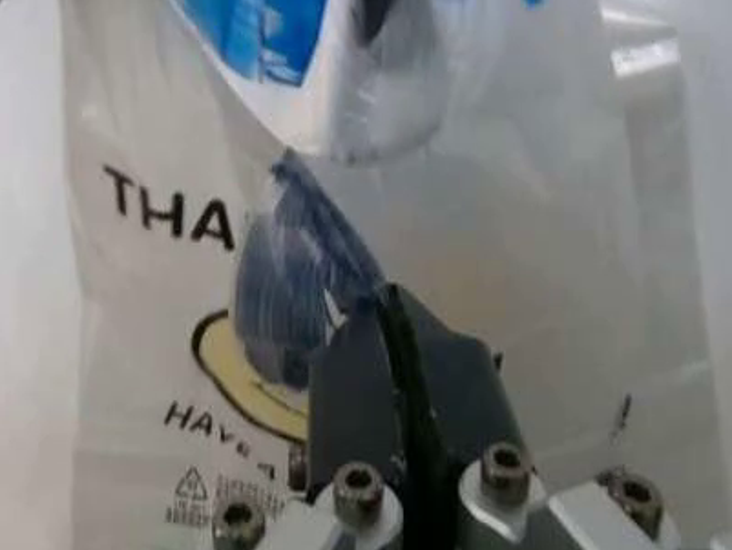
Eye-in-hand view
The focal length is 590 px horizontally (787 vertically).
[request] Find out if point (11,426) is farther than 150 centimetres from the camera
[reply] no
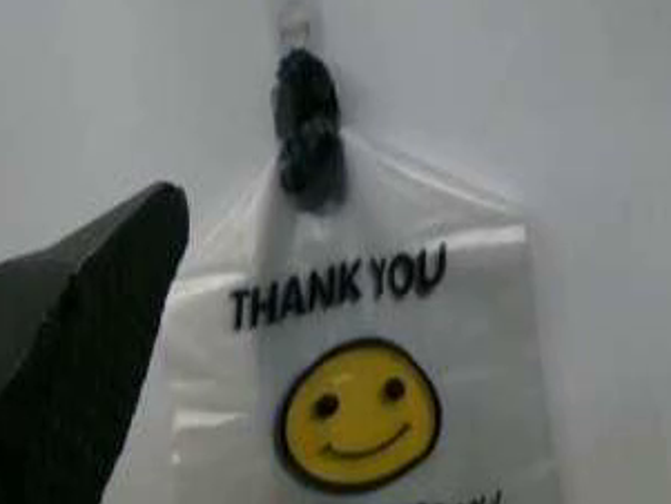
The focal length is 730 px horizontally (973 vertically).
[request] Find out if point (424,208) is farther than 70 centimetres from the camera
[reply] no
